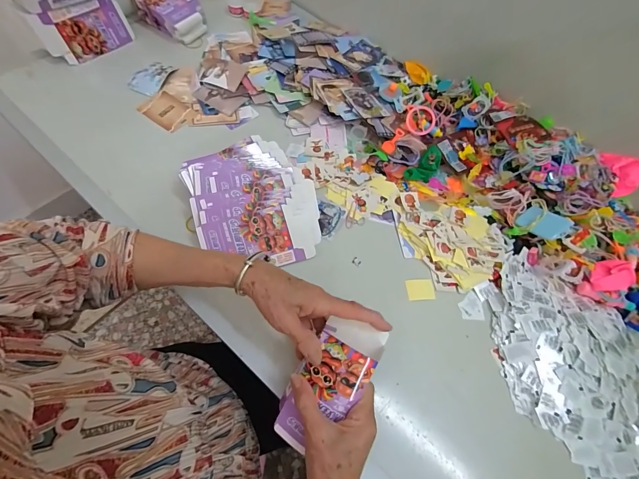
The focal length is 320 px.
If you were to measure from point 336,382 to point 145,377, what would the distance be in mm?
174

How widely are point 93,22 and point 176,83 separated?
179 mm

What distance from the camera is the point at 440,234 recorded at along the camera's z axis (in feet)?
1.599

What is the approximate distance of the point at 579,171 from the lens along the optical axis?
1.727 feet

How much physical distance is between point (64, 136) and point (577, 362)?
81.8 cm

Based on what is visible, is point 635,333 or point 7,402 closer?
point 7,402

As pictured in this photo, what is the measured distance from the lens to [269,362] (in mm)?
395

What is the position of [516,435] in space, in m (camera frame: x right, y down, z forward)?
(0.239, 0.238, 0.388)

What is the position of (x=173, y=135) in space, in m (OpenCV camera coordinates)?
(-0.248, -0.177, 0.544)

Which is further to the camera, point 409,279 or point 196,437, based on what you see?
point 409,279

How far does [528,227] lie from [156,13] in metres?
0.770

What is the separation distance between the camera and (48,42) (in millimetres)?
551

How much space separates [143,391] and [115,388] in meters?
0.029

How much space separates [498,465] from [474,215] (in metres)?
0.335

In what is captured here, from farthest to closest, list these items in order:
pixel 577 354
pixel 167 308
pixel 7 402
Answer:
1. pixel 167 308
2. pixel 577 354
3. pixel 7 402

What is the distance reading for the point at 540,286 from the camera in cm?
46.1

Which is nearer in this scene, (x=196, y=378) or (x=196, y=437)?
(x=196, y=437)

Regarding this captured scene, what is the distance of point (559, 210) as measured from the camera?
517mm

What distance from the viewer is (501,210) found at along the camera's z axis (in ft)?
1.745

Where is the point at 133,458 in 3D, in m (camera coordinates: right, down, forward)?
(-0.130, 0.153, 0.223)

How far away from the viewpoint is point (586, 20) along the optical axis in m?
0.529

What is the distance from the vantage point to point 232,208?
44.4 centimetres

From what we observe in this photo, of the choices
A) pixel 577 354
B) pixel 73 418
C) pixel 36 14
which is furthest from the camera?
pixel 36 14
